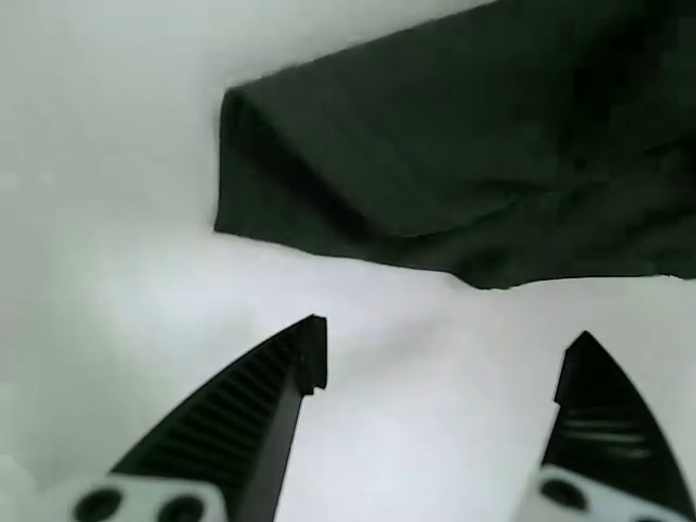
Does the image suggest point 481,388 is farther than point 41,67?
Yes

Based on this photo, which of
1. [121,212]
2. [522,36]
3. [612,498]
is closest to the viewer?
[612,498]

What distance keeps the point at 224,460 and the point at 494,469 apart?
0.148 m

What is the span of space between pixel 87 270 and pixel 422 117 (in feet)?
0.383

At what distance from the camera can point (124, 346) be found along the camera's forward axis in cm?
17.4

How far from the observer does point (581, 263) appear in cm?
16.0

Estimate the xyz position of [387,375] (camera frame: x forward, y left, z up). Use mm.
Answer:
(180, -15, -41)

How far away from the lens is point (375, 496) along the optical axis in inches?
8.08

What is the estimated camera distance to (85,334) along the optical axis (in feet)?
0.564

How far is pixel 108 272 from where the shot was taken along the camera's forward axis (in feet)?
0.530

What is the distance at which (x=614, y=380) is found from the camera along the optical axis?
4.00 inches

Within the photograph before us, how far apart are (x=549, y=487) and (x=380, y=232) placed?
0.093 meters

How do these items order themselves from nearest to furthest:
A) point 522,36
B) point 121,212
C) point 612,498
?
point 612,498 < point 522,36 < point 121,212

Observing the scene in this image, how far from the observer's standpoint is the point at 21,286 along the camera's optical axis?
164mm

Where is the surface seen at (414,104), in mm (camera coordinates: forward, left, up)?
(138, -19, 44)

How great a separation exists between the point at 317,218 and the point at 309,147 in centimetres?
2.2

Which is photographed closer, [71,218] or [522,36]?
[522,36]

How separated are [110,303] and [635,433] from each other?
15.4 centimetres

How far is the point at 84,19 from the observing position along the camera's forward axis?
128 millimetres

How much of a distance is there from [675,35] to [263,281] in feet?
0.450

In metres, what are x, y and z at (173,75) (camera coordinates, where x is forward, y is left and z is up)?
(0.135, 0.048, 0.051)

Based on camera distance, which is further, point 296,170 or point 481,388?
point 481,388

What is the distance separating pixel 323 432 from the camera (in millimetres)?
191
